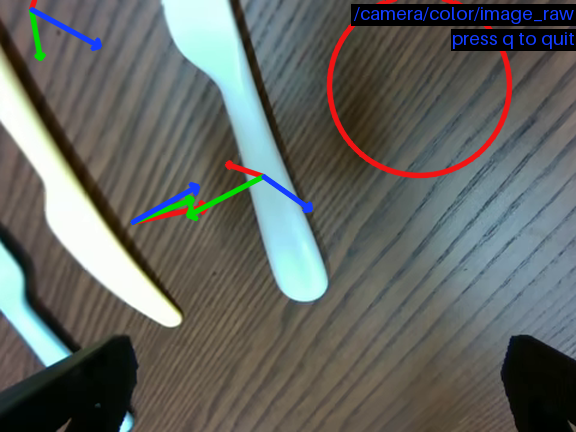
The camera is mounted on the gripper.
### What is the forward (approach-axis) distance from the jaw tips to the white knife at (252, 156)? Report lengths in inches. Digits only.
2.6

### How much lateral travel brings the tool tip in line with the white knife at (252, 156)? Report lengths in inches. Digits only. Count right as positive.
-0.9

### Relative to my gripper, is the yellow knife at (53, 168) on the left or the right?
left

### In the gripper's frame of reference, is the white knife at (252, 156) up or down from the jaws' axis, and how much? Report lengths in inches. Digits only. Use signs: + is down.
-1.2

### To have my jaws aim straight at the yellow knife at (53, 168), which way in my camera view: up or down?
up

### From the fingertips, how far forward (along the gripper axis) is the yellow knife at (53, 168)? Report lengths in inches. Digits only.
2.6

